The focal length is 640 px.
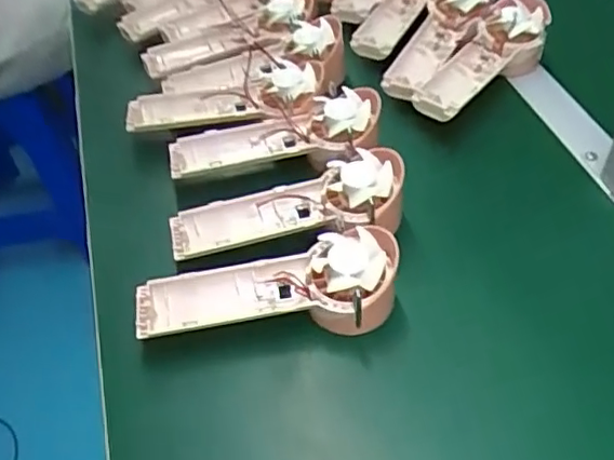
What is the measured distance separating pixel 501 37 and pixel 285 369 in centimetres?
37.4

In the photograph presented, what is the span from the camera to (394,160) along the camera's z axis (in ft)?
1.515

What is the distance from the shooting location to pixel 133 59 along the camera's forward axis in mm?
619

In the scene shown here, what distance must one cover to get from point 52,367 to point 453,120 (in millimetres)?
1076

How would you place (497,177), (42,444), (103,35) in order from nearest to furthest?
(497,177), (103,35), (42,444)

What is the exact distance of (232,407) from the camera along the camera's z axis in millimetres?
418

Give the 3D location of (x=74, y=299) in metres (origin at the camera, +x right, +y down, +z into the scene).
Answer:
(-0.461, 0.138, 1.262)

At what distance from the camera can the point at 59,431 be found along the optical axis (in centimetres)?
129.9

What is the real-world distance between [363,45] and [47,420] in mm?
1084

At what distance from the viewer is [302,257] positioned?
436mm

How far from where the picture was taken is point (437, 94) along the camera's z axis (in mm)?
526

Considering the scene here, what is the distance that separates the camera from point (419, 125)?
0.531 m

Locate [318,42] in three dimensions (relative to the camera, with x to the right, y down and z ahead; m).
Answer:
(0.010, -0.168, 0.570)

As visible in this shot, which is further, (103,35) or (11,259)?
(11,259)

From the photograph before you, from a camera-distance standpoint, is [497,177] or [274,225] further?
[497,177]

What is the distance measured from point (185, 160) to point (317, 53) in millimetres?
165

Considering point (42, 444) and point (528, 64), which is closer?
point (528, 64)

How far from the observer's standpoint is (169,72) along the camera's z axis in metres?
0.591

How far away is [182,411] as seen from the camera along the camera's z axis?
414 millimetres

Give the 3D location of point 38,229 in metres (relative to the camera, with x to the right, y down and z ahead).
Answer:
(-0.533, -0.001, 1.265)

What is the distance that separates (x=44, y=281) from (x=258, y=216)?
942 millimetres

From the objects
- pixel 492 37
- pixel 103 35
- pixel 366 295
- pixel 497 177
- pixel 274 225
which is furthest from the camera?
pixel 103 35

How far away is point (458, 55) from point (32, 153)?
31.63 inches
